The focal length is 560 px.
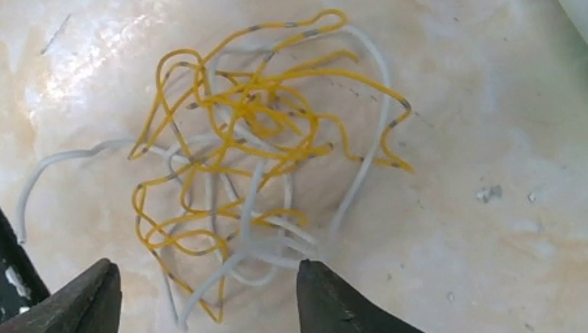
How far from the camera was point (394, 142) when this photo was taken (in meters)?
0.214

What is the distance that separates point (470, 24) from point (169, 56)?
11.3cm

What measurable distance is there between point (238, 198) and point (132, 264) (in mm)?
50

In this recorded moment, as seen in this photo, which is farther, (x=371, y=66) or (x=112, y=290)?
(x=371, y=66)

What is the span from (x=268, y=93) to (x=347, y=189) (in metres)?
0.047

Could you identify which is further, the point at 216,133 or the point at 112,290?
the point at 216,133

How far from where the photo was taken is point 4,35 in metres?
0.224

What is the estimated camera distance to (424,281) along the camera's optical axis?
210mm

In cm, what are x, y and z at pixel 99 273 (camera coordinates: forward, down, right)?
(12.3, 2.4, -4.4)

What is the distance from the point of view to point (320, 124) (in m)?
0.215

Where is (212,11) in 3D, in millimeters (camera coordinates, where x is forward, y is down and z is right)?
(220, -61, -32)

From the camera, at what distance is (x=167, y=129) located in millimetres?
219

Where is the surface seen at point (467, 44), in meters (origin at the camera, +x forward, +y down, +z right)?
(0.214, -0.044, 0.062)

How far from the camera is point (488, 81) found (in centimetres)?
21.3

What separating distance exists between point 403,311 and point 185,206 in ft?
0.298

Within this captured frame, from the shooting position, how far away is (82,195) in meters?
0.219

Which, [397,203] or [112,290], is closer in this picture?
[112,290]

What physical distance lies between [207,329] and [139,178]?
65 mm

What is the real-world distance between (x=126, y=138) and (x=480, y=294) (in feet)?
0.477

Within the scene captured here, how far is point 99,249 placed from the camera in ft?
0.714

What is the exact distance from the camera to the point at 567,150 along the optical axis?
211 millimetres
